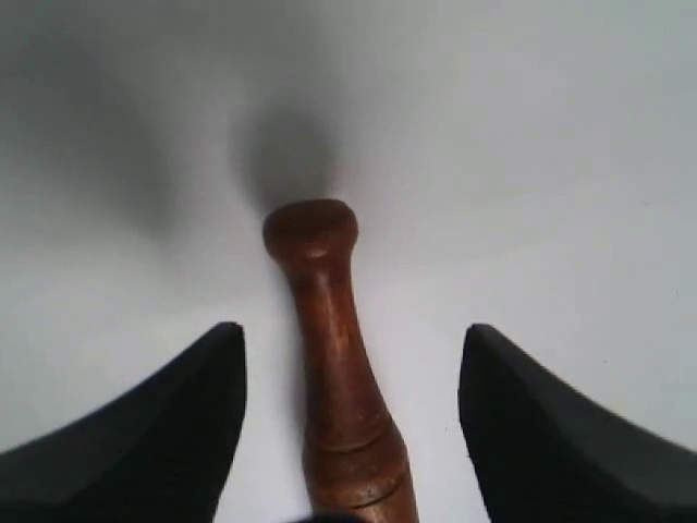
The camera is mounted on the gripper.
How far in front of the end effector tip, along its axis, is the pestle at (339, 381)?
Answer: 0.8 in.
